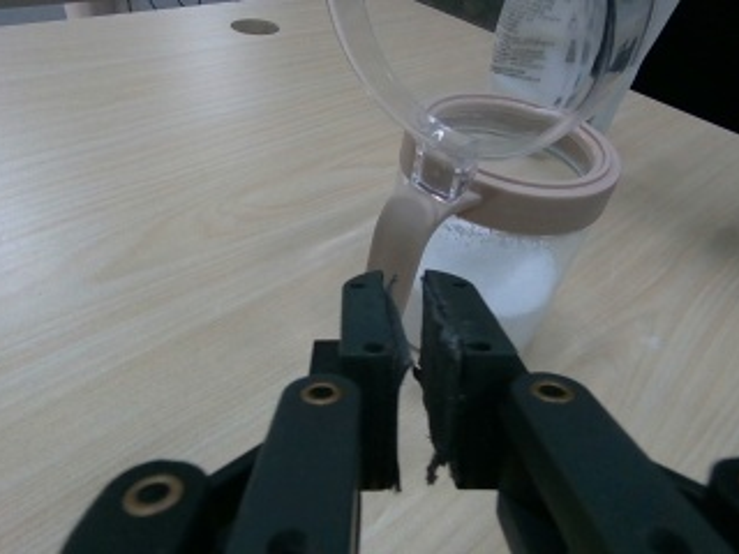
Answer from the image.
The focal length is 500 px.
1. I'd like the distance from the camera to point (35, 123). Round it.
32 cm
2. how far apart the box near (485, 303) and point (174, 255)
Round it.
I don't see any box in this image.
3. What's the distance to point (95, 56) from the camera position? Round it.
40 cm
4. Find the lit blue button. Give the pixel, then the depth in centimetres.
I can't tell, because I don't see any lit blue button.
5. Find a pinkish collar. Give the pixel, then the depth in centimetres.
(555, 183), 16 cm
